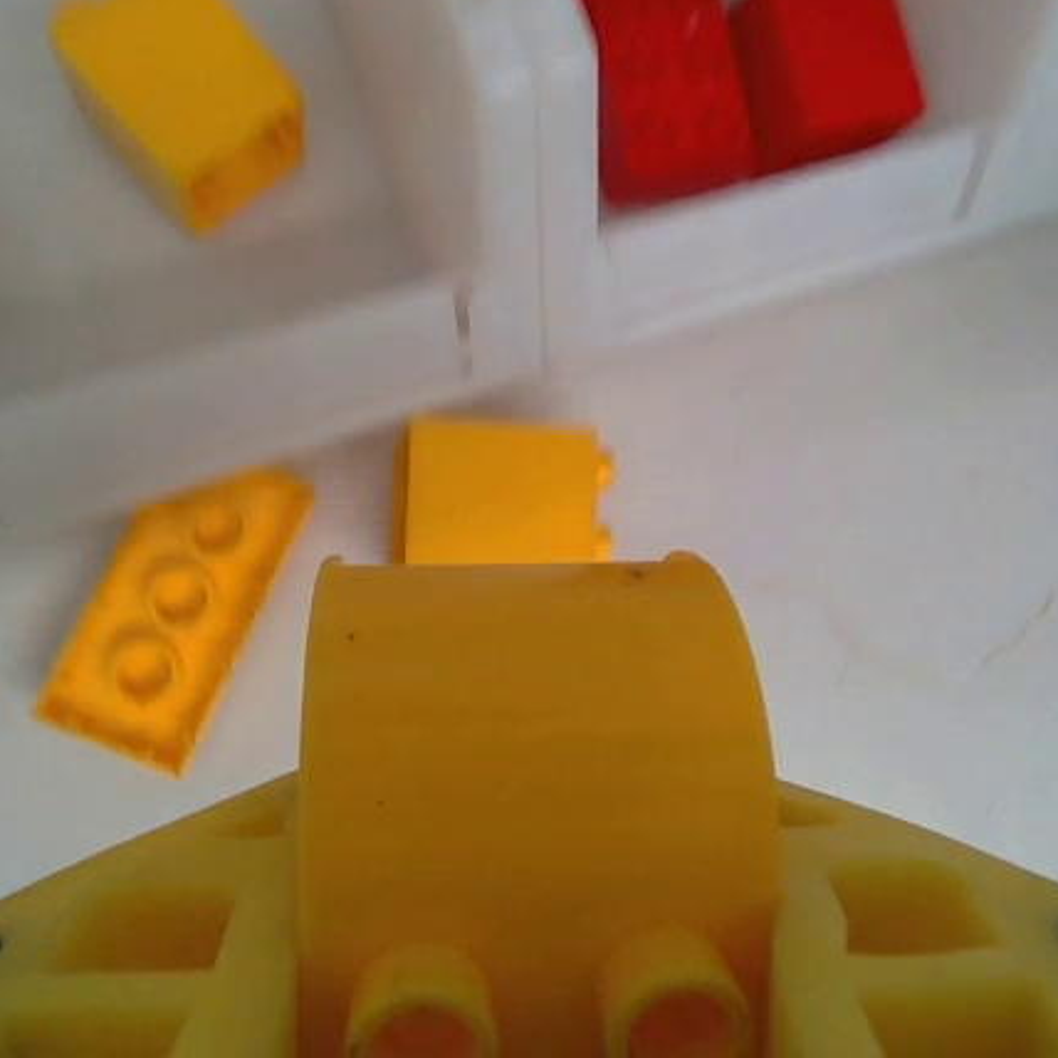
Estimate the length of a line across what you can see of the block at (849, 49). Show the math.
Real span ≈ 3.8 cm
Edge pixels: (745, 75), (909, 35)
Apparent span = √((909 - 745)² + (75 - 35)²) = 169 px
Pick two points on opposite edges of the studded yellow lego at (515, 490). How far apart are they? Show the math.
Real span ≈ 4.1 cm
Edge pixels: (396, 490), (601, 490)
Apparent span = 601 - 396 = 205 px
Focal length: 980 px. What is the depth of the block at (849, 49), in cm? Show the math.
Distance from the camera = focal length × real span / apparent span = 980 × 3.8 / 169 = 22.0 cm
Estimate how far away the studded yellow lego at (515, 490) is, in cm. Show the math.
Distance from the camera = focal length × real span / apparent span = 980 × 4.1 / 205 = 19.6 cm
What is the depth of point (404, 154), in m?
0.208
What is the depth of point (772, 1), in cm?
21.7
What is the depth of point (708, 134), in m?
0.219
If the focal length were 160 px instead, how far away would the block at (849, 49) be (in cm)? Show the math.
Distance from the camera = focal length × real span / apparent span = 160 × 3.8 / 169 = 3.6 cm
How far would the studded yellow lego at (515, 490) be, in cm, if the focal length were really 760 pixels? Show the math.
Distance from the camera = focal length × real span / apparent span = 760 × 4.1 / 205 = 15.2 cm
